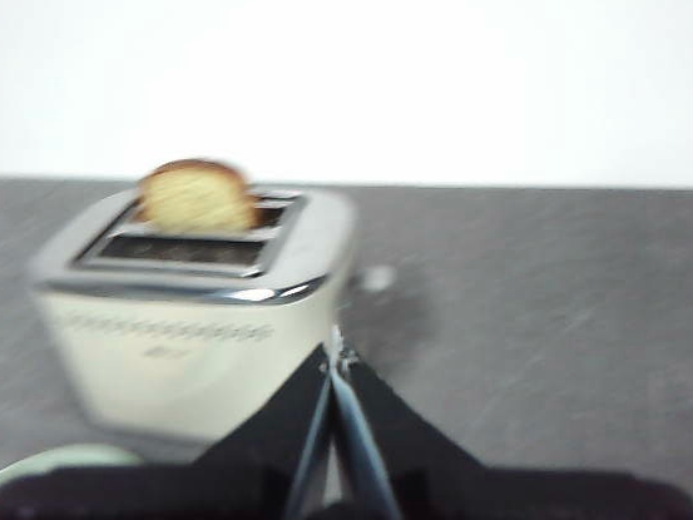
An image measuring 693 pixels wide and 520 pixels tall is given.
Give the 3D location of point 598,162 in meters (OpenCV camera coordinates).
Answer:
(0.343, -0.133, 0.778)

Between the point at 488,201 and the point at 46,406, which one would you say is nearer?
the point at 46,406

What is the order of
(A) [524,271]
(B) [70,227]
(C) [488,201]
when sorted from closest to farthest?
(B) [70,227], (A) [524,271], (C) [488,201]

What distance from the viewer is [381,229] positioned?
0.763 m

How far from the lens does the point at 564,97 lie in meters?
0.734

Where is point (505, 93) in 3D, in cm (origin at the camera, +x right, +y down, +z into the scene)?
(20.9, -22.0, 74.5)

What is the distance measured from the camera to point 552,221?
74.3 cm

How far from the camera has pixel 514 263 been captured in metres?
0.676

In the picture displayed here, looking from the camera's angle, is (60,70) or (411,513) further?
(60,70)

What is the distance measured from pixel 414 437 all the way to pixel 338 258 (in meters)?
0.333

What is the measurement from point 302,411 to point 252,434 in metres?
0.010

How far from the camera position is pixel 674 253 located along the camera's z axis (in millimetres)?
664

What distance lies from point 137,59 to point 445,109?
454mm

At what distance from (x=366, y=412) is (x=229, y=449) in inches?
0.95

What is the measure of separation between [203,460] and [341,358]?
0.044 meters

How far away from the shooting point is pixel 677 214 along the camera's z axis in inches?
28.67

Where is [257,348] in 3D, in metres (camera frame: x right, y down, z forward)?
(-0.065, 0.065, 0.413)

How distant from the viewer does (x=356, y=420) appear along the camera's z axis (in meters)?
0.095

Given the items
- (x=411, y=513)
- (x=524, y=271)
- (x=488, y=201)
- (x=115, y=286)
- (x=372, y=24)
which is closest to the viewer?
(x=411, y=513)

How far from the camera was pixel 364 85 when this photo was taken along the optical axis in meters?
0.777

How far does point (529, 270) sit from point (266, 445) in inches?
24.51

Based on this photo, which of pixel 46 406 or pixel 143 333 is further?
pixel 46 406

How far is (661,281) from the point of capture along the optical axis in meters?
0.630
